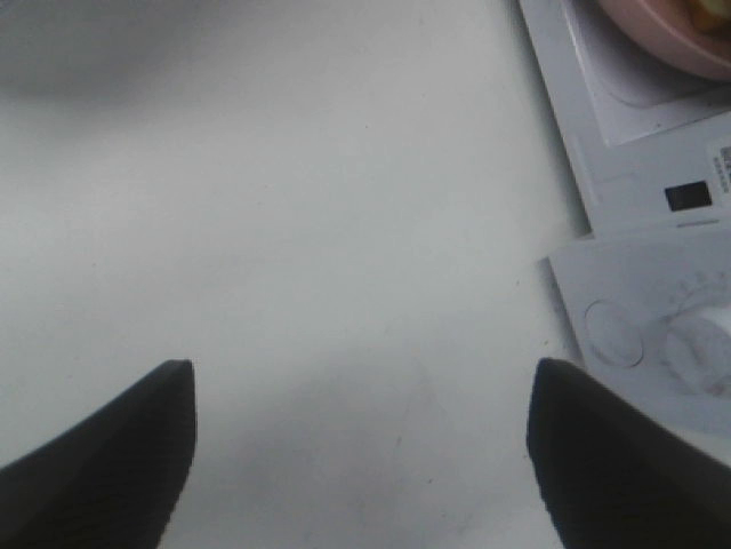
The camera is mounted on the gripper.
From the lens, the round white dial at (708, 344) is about 0.222 m away.
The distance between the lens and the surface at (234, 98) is 0.284 m.
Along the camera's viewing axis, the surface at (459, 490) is 0.305 m out.
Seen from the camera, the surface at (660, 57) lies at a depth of 0.297 m.
